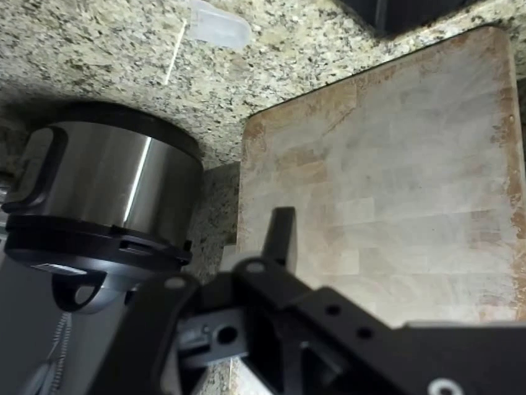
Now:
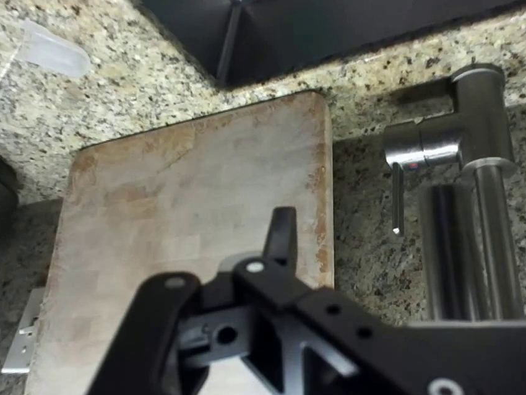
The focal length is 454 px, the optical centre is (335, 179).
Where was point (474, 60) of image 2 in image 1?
out of view
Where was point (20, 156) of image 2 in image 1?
[200, 128]
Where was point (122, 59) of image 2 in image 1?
[280, 23]
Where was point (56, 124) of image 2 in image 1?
[226, 96]
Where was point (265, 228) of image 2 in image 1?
[445, 190]
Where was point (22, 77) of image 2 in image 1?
[194, 55]
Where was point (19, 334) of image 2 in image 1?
hidden
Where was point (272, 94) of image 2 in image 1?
[440, 36]
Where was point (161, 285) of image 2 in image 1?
on the gripper
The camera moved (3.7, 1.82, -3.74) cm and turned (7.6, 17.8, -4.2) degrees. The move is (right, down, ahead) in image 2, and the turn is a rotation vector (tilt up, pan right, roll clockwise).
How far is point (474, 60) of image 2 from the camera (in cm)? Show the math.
Same point in image 1: out of view, so can't triangulate
Depth by eye: about 43.5 cm
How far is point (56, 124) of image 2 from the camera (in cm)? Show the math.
Same point in image 1: (226, 96)
Lens distortion: small
With the camera's turn undone = (226, 96) rotated by (-7.6, -17.8, 4.2) degrees = (68, 136)
Shift in x = 68 - 56 = 12 px
Pixels from centre = 68 - 335 = -267 px
Depth = (focal length * move right - pixels from centre * move ahead) / shift = (454 * 3.7 - (-267) * (-3.74)) / 12 = (1679.8 - 998.58) / 12 = 681.22 / 12 = 56.8 cm
